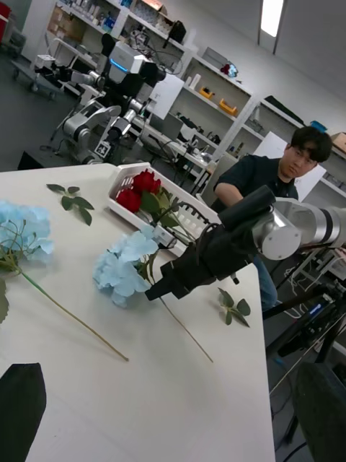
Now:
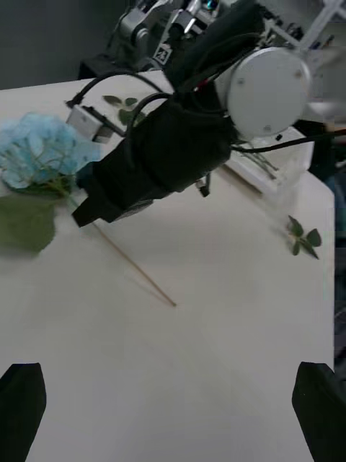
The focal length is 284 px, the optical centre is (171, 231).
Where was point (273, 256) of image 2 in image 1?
[208, 326]
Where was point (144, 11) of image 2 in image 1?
[86, 115]
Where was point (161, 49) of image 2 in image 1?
[101, 145]
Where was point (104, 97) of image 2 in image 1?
[47, 186]
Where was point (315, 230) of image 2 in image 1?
[243, 300]
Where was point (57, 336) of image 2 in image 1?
out of view
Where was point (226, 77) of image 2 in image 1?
moved
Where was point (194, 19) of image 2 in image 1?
[130, 124]
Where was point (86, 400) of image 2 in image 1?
out of view
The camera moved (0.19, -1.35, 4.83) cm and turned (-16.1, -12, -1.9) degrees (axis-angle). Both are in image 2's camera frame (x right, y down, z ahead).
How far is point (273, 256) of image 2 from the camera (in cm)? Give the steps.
Same point in image 1: (208, 326)
Lens distortion: small
Corrected for the turn = (208, 326) rotated by (16.1, 12, 1.9) degrees = (266, 247)
Disparity in y = 247 - 256 = -9 px, too small to triangulate
Depth by eye ≈ 55.9 cm
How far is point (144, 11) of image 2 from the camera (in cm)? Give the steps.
Same point in image 1: (86, 115)
Lens distortion: too large to triangulate
Depth by eye ≈ 179.7 cm
